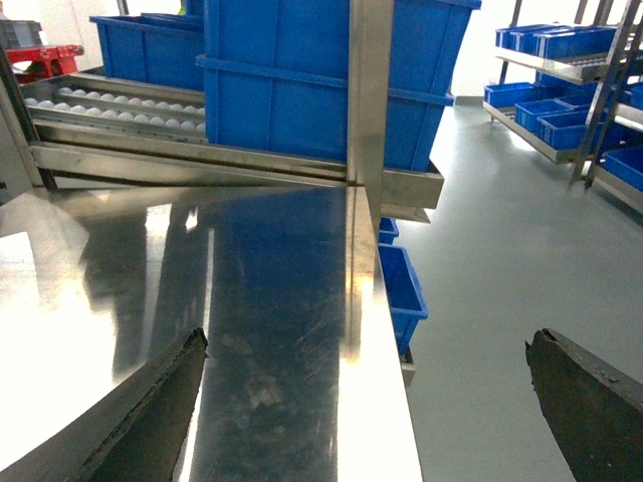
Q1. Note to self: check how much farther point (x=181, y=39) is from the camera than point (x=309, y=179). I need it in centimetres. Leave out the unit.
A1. 35.9

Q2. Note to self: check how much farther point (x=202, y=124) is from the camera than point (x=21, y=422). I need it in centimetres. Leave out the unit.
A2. 67.0

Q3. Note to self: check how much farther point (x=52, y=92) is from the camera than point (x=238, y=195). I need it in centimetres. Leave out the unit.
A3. 33.4

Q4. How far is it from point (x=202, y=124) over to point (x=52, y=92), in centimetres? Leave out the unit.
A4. 42.6

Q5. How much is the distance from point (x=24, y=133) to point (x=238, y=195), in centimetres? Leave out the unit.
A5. 39.3

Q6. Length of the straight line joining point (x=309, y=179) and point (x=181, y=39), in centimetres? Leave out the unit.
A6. 69.4

